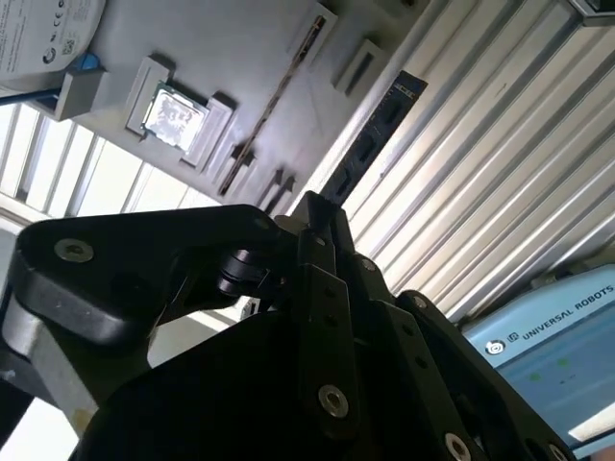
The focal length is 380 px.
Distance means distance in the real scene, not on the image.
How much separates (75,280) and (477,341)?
13.48 inches

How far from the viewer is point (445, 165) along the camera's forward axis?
293mm

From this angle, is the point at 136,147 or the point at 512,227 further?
the point at 512,227

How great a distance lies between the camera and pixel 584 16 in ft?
0.784

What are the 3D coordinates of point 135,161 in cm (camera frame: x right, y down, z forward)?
(-13.4, -5.3, 29.6)

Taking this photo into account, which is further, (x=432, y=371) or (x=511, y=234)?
(x=511, y=234)

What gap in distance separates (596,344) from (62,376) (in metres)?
0.409

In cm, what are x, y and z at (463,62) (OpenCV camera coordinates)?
(10.7, -11.4, 25.8)

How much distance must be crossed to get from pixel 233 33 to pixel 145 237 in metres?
0.206

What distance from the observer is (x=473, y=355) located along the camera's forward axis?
9.8 centimetres

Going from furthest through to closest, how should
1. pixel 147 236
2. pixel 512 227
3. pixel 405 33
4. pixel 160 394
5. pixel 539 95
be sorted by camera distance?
pixel 512 227, pixel 539 95, pixel 405 33, pixel 147 236, pixel 160 394

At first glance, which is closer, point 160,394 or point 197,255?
point 160,394

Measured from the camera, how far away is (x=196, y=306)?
9.8 cm

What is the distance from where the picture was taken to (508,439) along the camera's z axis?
0.251 ft

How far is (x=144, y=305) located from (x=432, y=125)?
0.258 m

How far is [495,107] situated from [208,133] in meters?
0.206

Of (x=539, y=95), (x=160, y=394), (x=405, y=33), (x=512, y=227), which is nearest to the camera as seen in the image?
(x=160, y=394)

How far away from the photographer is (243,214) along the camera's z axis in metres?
0.112

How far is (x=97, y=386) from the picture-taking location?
60mm

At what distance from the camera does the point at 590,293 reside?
0.306 m

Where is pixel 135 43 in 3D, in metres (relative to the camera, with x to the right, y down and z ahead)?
(-0.113, -0.123, 0.248)

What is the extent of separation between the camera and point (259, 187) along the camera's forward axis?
0.963ft

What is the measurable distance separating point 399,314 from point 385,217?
0.740 ft
